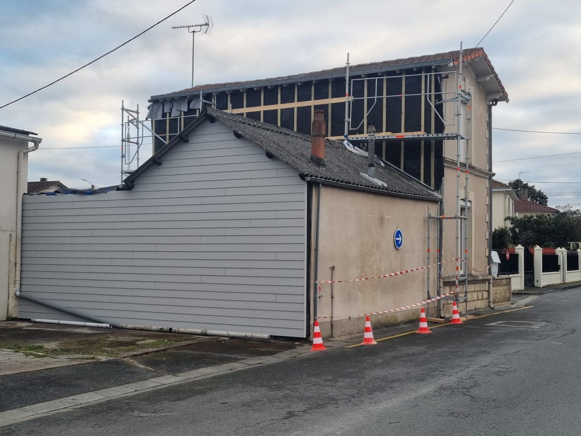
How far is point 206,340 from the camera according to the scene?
13.0 m

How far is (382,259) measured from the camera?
15.8 m

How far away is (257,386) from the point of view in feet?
28.2

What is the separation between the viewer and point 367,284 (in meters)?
15.0

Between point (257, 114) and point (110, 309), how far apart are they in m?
11.3

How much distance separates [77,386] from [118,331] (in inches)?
233

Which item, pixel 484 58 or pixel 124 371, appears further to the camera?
pixel 484 58

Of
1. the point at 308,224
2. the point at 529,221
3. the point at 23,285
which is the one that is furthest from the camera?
the point at 529,221

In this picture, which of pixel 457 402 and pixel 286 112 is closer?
pixel 457 402

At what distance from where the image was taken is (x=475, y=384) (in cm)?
834

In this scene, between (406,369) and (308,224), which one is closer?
(406,369)

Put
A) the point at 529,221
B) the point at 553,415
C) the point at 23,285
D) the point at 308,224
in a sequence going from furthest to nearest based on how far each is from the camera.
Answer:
1. the point at 529,221
2. the point at 23,285
3. the point at 308,224
4. the point at 553,415

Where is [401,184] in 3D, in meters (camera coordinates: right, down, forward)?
(3.15, -0.96, 17.62)

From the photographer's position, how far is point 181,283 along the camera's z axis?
568 inches

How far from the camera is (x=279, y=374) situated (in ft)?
31.3

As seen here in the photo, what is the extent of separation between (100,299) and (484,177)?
14777mm

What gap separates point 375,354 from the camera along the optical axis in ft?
37.1

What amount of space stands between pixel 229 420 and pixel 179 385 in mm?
2329

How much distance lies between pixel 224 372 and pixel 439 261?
10258 millimetres

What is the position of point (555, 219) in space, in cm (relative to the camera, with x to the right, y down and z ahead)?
(1876, 8, 4388)

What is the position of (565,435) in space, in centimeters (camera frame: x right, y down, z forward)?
(265, 209, 596)

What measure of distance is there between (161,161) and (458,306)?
10217 millimetres

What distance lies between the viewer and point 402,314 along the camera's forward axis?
1664cm
